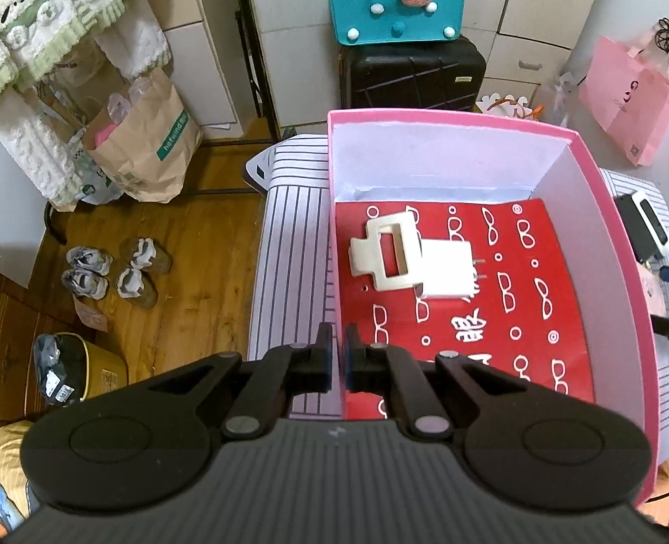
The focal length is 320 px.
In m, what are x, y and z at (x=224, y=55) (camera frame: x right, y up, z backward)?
(-0.368, 0.714, -0.847)

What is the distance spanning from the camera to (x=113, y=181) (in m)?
0.77

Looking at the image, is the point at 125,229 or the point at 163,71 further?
the point at 125,229

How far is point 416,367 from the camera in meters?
0.09

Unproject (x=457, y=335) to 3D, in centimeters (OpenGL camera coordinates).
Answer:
(9.1, -4.7, -22.4)

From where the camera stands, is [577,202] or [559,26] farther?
[559,26]

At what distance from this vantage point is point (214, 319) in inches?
36.75

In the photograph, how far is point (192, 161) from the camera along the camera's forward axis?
3.763 ft

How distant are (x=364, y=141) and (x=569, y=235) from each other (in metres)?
0.19

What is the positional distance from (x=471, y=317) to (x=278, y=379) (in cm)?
18.9

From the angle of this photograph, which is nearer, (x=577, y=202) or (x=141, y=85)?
(x=577, y=202)

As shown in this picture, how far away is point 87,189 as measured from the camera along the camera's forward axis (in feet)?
2.65

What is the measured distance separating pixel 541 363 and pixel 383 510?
22.9 centimetres

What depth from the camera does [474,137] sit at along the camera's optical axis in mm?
205

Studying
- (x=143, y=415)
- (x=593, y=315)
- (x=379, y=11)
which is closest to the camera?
(x=143, y=415)

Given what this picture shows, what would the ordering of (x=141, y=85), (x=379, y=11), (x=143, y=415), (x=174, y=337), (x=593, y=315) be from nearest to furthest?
1. (x=143, y=415)
2. (x=593, y=315)
3. (x=379, y=11)
4. (x=141, y=85)
5. (x=174, y=337)

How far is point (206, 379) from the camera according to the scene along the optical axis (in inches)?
2.98

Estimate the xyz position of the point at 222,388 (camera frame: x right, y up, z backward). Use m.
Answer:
(-0.029, -0.031, -0.077)

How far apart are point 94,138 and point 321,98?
71.7cm

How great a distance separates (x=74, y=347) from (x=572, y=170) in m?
1.03

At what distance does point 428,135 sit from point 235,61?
104.9 cm

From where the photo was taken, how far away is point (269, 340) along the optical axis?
24.1 centimetres

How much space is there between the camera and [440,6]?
493 millimetres
